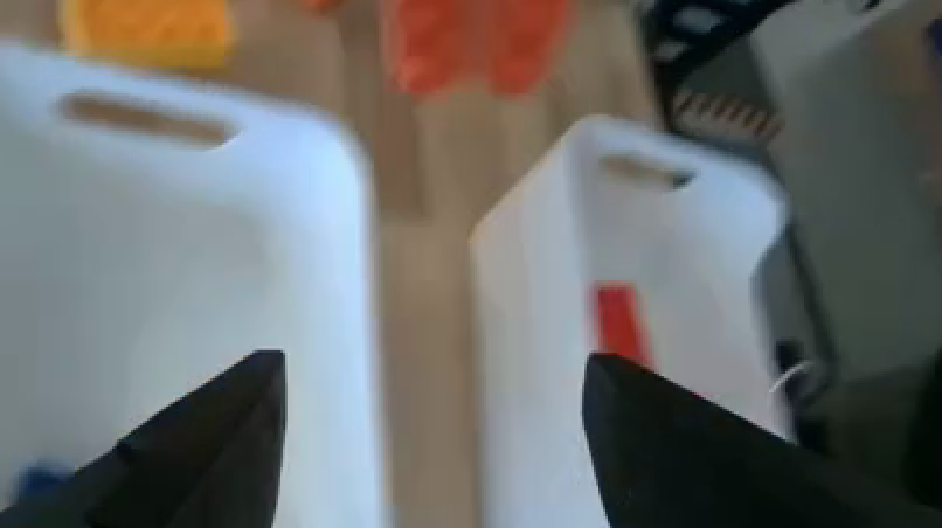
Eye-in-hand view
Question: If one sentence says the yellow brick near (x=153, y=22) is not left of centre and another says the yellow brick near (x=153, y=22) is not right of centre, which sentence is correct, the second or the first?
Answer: the second

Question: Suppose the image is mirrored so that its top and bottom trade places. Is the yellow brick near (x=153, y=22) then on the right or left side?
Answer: left

